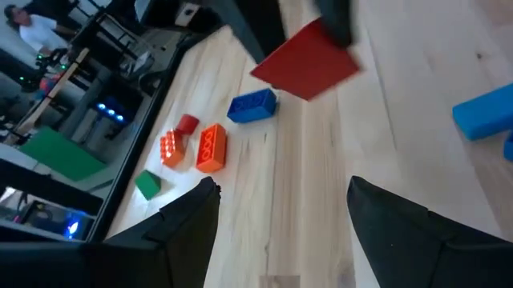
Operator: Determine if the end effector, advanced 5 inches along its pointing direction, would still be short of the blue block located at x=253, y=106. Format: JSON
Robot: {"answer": true}
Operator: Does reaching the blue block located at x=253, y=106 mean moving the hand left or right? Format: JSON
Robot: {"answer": "left"}
